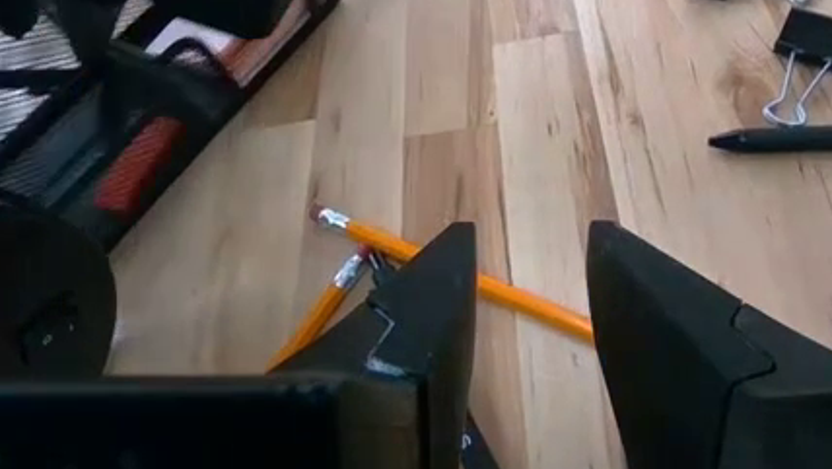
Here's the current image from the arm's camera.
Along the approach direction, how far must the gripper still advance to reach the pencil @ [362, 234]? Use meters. 0.133
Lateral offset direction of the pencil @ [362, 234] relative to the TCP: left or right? left
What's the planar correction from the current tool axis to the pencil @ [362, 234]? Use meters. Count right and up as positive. (-0.061, -0.066)
